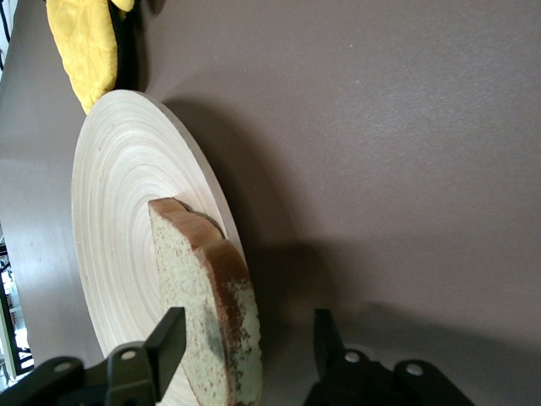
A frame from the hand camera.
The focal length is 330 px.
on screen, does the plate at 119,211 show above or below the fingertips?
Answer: Above.
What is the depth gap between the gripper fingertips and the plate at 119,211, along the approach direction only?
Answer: 17.3 cm.
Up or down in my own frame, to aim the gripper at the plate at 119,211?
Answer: Up.
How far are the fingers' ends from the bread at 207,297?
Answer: 2.7 cm.
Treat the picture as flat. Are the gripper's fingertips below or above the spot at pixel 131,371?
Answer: Above.
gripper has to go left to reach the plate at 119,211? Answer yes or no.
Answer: Yes.
